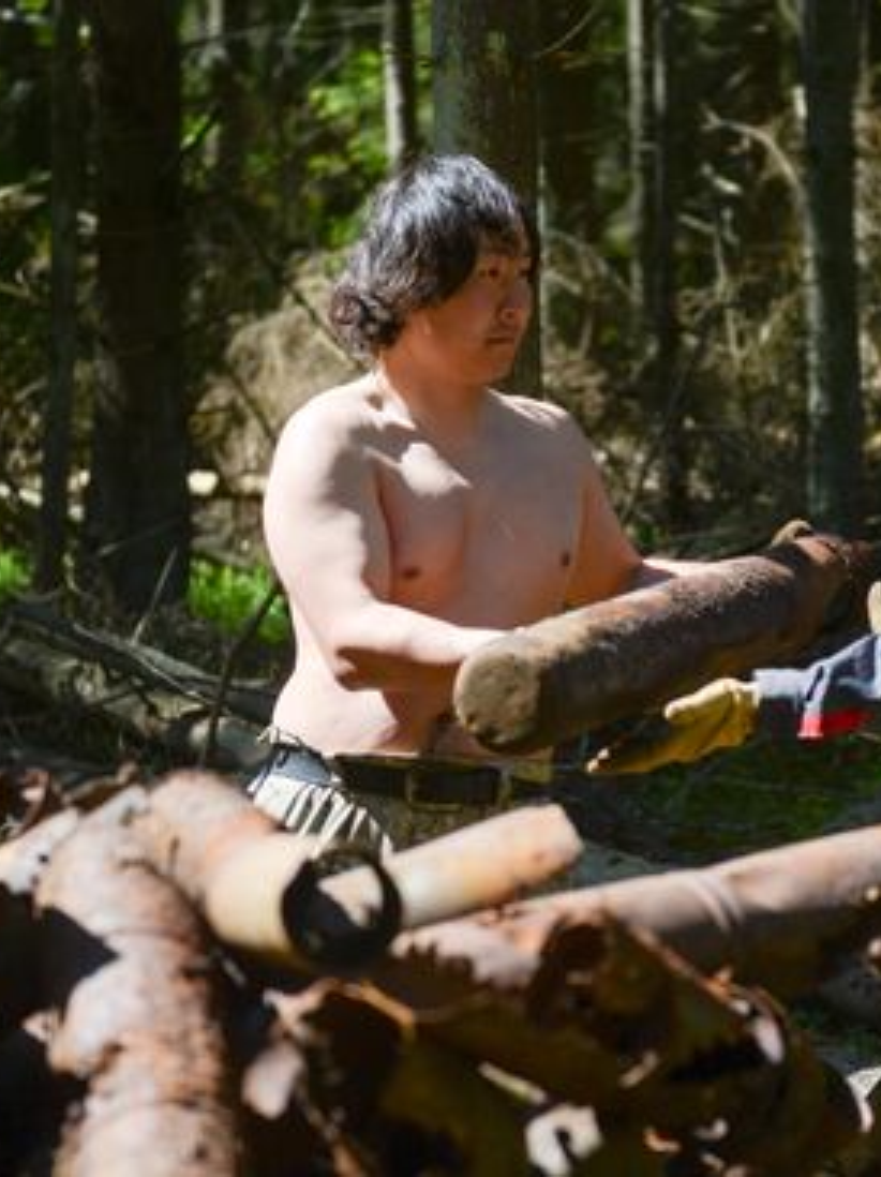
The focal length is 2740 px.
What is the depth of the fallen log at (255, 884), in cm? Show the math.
Opposite edges: (142, 820), (390, 943)
True span ≈ 38.5 cm
Apparent span = √((390 - 142)² + (943 - 820)²) = 277 px
Depth = focal length · true span / apparent span = 2740 · 38.5 / 277 = 380.8 cm
